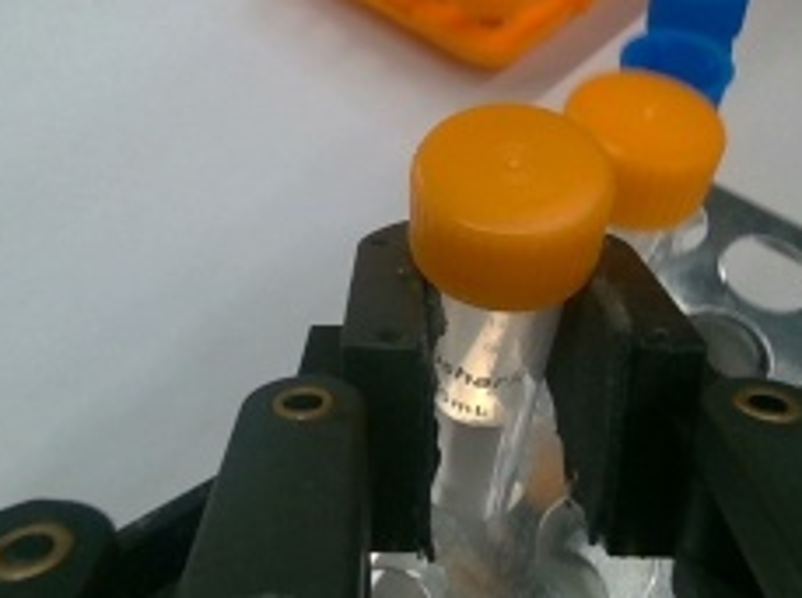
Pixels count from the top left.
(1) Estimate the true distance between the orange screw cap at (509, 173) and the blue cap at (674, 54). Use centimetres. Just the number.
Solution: 3.3
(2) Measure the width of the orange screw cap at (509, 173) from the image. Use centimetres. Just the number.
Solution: 2.0
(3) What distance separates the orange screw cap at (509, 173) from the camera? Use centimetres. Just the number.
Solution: 7.5
